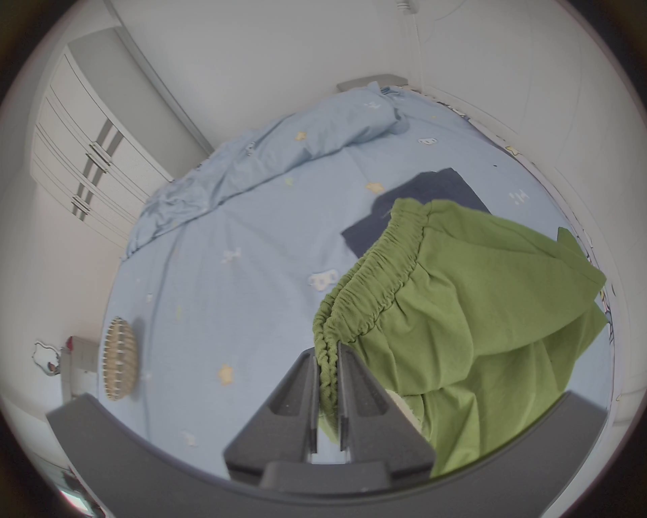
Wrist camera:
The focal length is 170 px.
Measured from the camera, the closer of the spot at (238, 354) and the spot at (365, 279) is the spot at (365, 279).
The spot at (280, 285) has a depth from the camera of 11.2in.
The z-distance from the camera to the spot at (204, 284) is 13.8in.
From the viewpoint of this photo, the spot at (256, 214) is 15.7in away.
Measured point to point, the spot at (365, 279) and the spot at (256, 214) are 13.6in apart.
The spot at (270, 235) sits 13.7in from the camera.
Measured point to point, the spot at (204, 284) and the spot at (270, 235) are 7.6in apart.
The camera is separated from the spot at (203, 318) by 12.1in.
